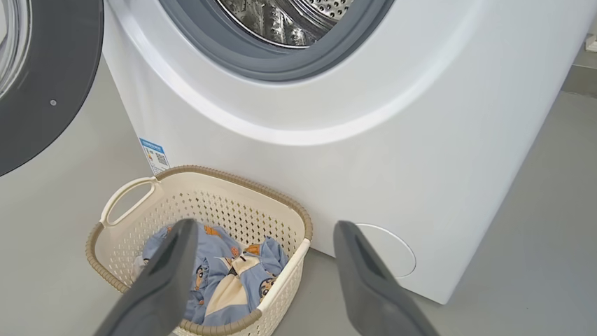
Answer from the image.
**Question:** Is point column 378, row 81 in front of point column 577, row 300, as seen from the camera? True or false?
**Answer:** true

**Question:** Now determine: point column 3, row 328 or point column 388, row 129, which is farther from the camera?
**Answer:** point column 3, row 328

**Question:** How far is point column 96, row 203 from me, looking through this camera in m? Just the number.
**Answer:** 0.681

